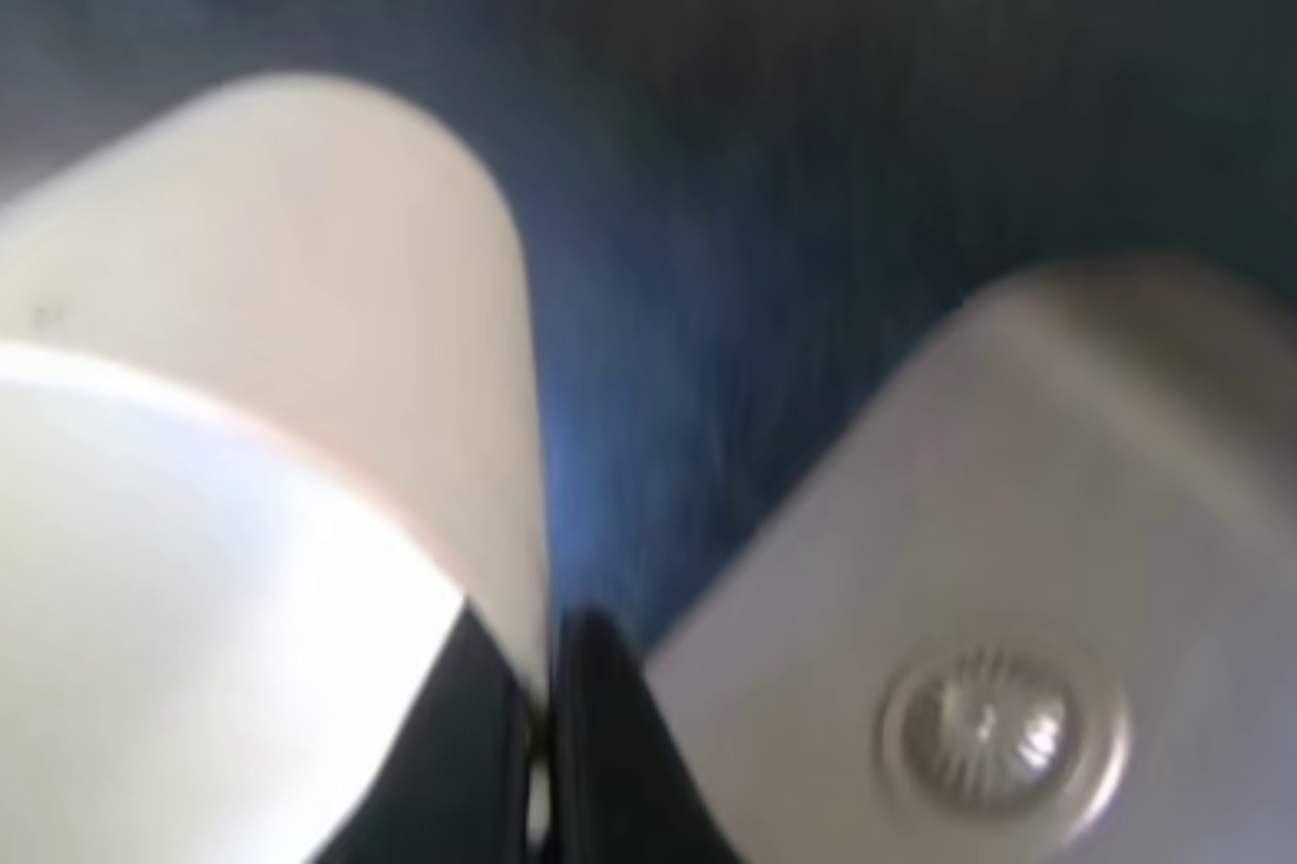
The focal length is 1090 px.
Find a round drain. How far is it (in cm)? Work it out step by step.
Position in the image: (1007, 713)
Endpoints: (885, 708), (1118, 772)
Span in the image = √((1118 − 885)² + (772 − 708)²) = 242 px
Actual span ≈ 7.3 cm
Depth = focal length × actual span / span in the image = 1090 × 7.3 / 242 = 32.9 cm
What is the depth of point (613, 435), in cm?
32.0
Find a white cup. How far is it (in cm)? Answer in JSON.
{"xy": [28, 564], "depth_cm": 12.0}
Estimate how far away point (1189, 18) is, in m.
0.293
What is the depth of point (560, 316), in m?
0.316
